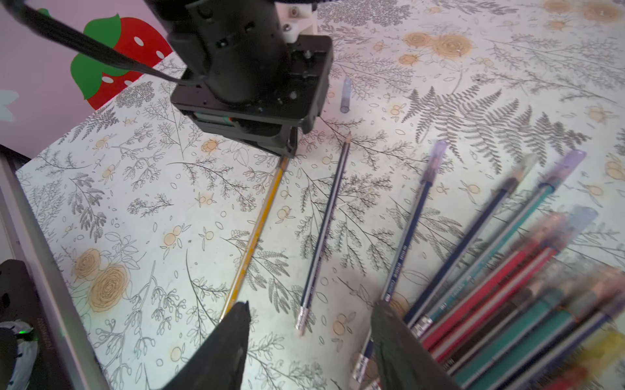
Q1. wrist cam says up or down from the tool axis for the blue pencil located at (437, 155)?
A1. up

Q2. how far ahead along the gripper direction is the yellow pencil located at (248, 255)
(Unit: meters) Number only.
A2. 0.090

Q3. How much lateral travel brings the tool tip in line with the yellow pencil located at (248, 255)? (Unit: meters) Number only. Positive means right.
A3. -0.056

Q4. gripper pushed 0.2m where it points... still short of the blue pencil located at (437, 155)? (yes/no)
A4. no

Q5. Looking at the image, is the blue pencil located at (437, 155) situated on the gripper's left or right?
A5. right

